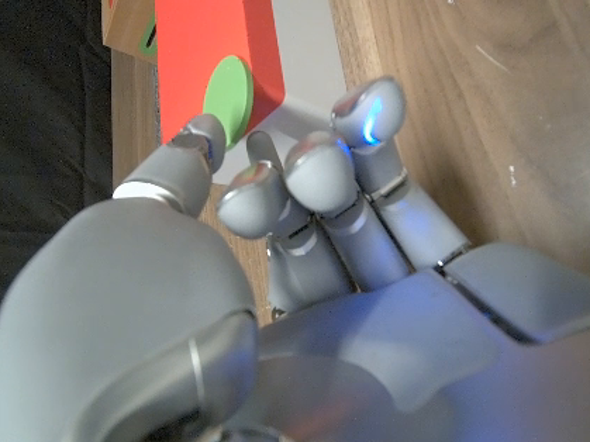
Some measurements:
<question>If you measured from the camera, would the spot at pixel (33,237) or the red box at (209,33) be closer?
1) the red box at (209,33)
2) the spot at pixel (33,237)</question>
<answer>1)</answer>
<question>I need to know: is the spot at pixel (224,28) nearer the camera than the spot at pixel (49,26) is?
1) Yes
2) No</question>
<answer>1)</answer>
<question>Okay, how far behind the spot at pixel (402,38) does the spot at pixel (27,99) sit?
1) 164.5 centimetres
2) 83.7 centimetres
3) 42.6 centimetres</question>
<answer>3)</answer>
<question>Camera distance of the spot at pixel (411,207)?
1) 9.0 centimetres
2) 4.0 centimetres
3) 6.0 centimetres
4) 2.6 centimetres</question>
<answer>1)</answer>
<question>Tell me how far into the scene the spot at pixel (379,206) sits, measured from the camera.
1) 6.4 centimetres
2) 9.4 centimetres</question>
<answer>2)</answer>
